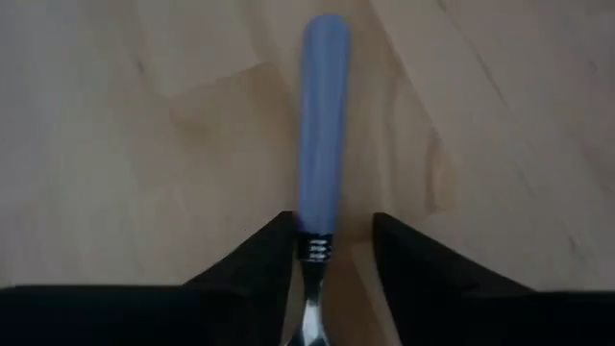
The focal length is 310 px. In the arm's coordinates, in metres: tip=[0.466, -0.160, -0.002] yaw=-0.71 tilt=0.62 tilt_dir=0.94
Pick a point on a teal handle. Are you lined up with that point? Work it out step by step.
Teal handle: pixel (328, 33)
Going straight down, the gripper lands at: (338, 230)
Offset right in the image ≈ -0.002 m
Offset up in the image ≈ 0.064 m
Image right, in the arm's axes = (cos(yaw), sin(yaw)) = (cos(-0.71), sin(-0.71)) = (0.758, -0.652)
Image up, in the arm's axes = (-sin(yaw), cos(yaw)) = (0.652, 0.758)
Move = offset right * image right + offset up * image up = -0.002 * (0.758, -0.652) + 0.064 * (0.652, 0.758) = (0.040, 0.050) m
New position = tip + move = (0.466, -0.160) + (0.040, 0.050) = (0.506, -0.110) m
Distance to move = sqrt(0.040^2 + 0.050^2) = 0.064 m
Lined up (within 0.02 m)? 0.064 >= 0.02, so no
